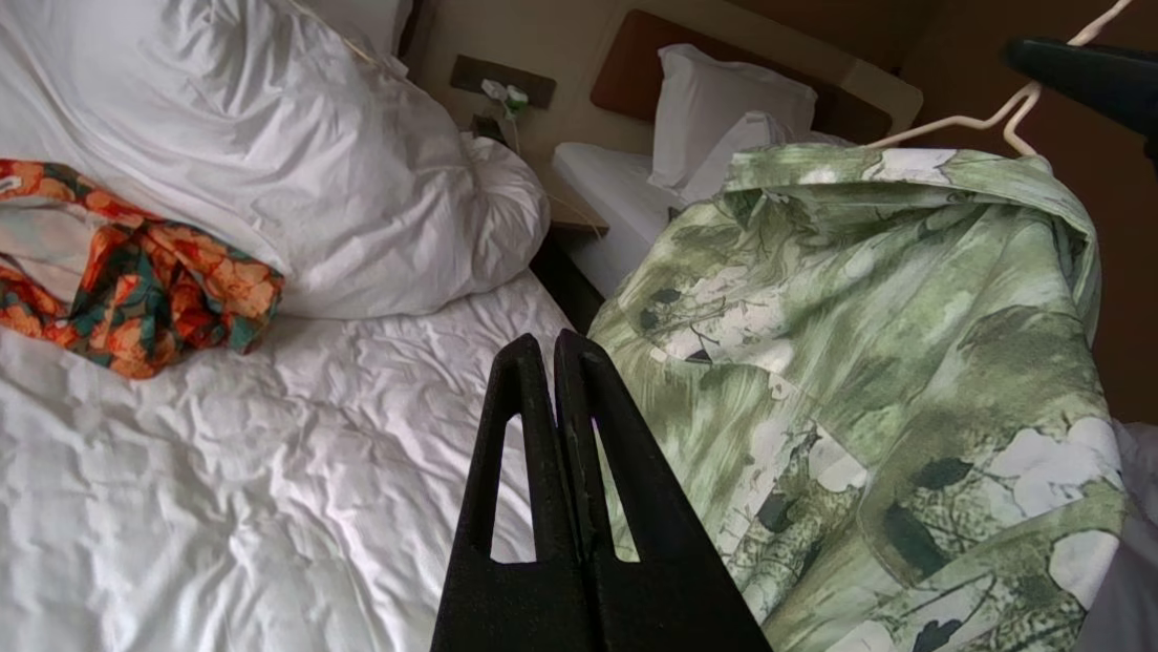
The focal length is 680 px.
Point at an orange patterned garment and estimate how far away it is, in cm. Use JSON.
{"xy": [97, 276], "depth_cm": 79.3}
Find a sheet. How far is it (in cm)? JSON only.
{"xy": [130, 560], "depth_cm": 64.1}
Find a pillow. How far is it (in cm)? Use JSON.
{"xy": [759, 124], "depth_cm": 191.3}
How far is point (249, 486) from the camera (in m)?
0.76
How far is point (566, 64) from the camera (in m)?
2.02
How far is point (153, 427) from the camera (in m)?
0.77
